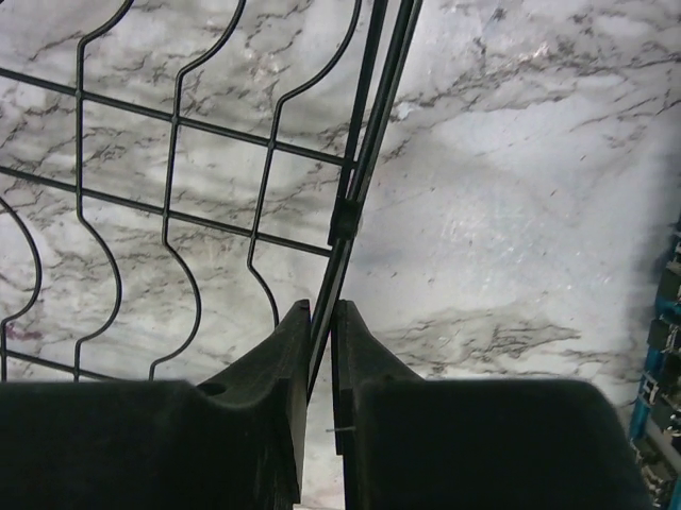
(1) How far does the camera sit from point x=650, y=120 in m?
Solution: 0.156 meters
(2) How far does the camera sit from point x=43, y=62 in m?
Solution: 0.167 meters
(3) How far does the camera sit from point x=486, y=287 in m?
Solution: 0.188 meters
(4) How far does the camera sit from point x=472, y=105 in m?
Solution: 0.160 meters
